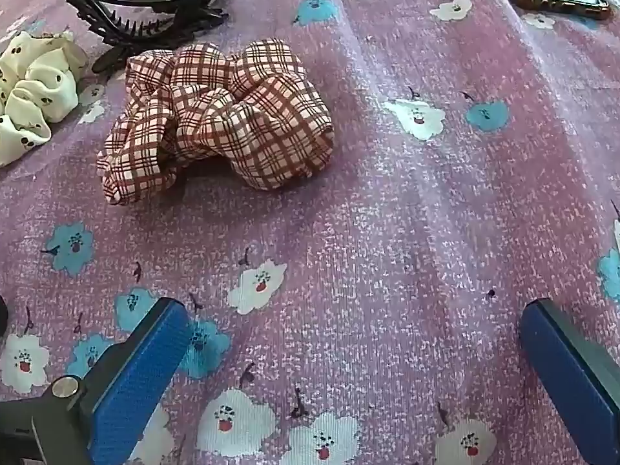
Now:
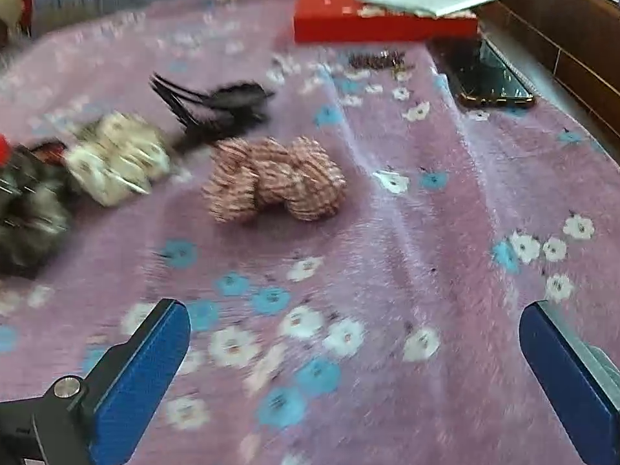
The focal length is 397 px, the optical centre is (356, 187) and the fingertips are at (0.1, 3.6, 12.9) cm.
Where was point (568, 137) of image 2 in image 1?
out of view
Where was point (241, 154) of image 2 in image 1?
[157, 75]
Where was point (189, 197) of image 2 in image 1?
[94, 148]
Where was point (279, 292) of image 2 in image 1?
[211, 331]
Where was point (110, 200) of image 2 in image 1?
out of view
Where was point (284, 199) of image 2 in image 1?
[217, 155]
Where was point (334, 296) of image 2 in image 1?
[305, 353]
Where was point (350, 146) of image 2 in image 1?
[348, 55]
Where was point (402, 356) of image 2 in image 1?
out of view
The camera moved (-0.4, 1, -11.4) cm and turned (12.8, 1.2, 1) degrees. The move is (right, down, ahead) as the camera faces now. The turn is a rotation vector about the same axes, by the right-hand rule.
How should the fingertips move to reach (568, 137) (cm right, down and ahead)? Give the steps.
Same point in image 1: out of view, so can't triangulate
Depth ≈ 30.6 cm
Right of the camera ≈ 18.3 cm
Down from the camera ≈ -4.3 cm
From the fingertips = (right, down, depth) − fingertips = (18.3, -4.3, 30.6) − (0.1, 3.6, 12.9) = (18.2, -7.9, 17.7) cm
Between the fingers? no
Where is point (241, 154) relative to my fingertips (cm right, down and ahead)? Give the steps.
Same point in image 1: (157, 75)
Lens distortion: too large to triangulate
Depth ≈ 25.1 cm
Right of the camera ≈ -7.5 cm
Down from the camera ≈ -2.1 cm
From the fingertips = (right, down, depth) − fingertips = (-7.5, -2.1, 25.1) − (0.1, 3.6, 12.9) = (-7.6, -5.7, 12.2) cm
Between the fingers? no
